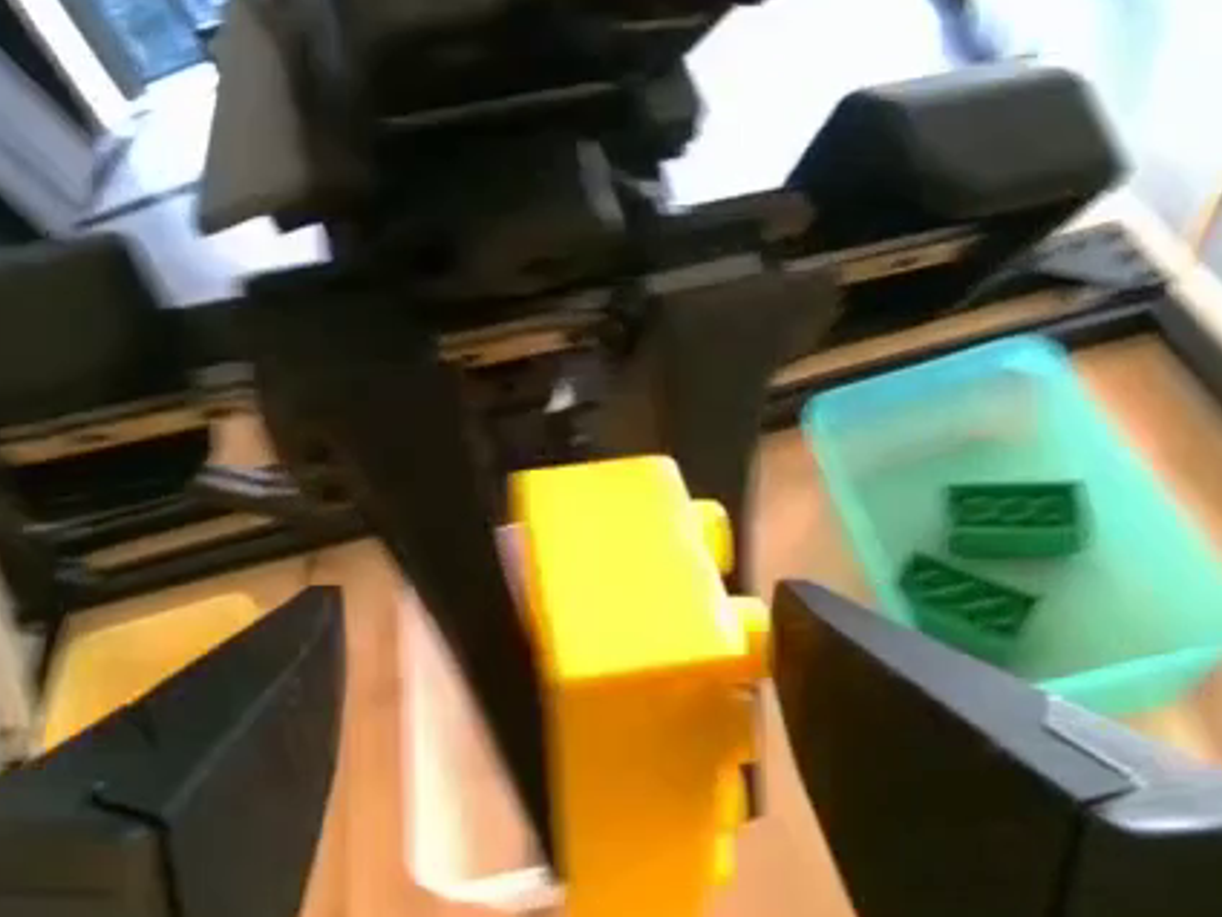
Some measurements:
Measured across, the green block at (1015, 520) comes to 38mm.
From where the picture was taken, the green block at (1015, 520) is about 468mm away.
